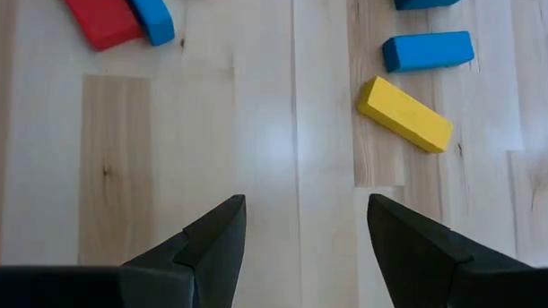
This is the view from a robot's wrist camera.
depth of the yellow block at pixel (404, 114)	21 cm
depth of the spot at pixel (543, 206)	26 cm
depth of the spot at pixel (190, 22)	19 cm
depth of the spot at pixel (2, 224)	15 cm
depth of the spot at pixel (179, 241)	7 cm
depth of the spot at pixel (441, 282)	6 cm
